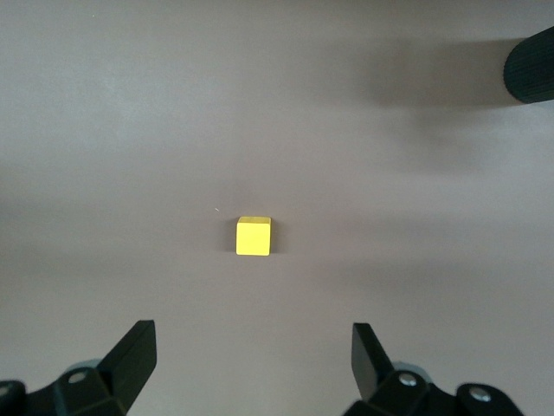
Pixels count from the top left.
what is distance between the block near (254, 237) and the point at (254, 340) around 205 mm
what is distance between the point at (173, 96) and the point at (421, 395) around 511 mm
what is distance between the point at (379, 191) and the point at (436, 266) around 163 mm
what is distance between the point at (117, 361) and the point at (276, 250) around 441 mm
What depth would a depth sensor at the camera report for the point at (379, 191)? around 535 mm
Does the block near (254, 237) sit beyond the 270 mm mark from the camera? yep
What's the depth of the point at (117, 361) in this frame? around 116 mm
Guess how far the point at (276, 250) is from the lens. around 554 mm
